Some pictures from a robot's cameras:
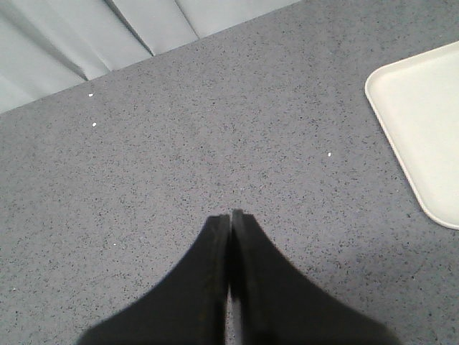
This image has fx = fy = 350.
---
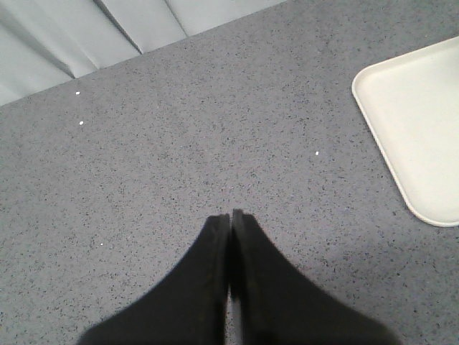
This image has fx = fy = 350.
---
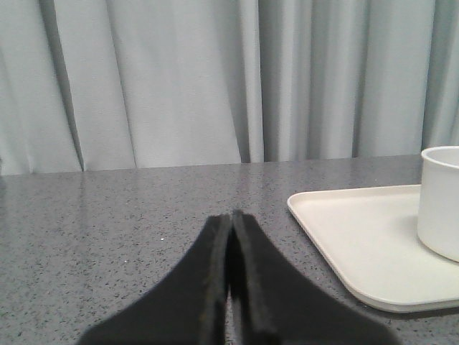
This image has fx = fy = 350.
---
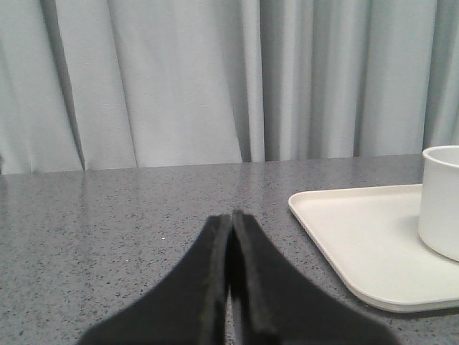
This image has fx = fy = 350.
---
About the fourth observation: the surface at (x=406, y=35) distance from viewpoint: 63.1 centimetres
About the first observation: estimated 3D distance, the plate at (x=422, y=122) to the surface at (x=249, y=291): 40.0 centimetres
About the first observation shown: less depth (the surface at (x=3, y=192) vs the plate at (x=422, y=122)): the plate at (x=422, y=122)
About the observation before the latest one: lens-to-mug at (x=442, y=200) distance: 30.4 centimetres
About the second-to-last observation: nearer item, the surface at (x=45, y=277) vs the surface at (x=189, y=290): the surface at (x=189, y=290)
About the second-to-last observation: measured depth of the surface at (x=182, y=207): 45.2 centimetres
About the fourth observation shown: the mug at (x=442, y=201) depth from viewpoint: 30.5 centimetres
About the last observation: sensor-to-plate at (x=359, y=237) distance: 35.9 centimetres
